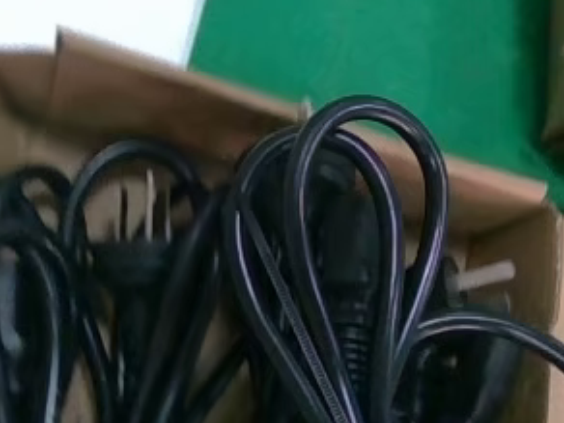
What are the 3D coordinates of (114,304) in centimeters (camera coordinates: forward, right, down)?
(24.6, -5.3, 2.9)

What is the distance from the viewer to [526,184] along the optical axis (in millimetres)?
268

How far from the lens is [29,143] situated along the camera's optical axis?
0.869ft

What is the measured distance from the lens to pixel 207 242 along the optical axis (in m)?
0.229

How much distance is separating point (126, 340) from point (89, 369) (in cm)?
1.4

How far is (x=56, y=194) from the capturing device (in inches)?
9.85

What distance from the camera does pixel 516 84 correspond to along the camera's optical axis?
1.156 feet

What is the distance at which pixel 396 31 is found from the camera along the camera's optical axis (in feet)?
1.104

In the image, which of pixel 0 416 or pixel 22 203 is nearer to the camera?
pixel 0 416

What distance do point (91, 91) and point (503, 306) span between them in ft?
0.510

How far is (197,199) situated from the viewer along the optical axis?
25.6 cm

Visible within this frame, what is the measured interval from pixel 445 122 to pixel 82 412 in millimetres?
191

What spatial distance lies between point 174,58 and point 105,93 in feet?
0.214

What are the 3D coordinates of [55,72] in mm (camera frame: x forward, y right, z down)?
(232, -70, -43)

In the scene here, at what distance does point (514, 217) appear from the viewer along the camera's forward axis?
28.2 cm

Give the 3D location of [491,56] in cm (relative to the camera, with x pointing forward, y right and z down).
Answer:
(35.1, 9.9, -7.3)

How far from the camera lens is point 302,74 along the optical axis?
31.4 cm

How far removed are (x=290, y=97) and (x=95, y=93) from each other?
0.095 meters

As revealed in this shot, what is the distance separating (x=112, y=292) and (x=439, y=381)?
0.111 metres
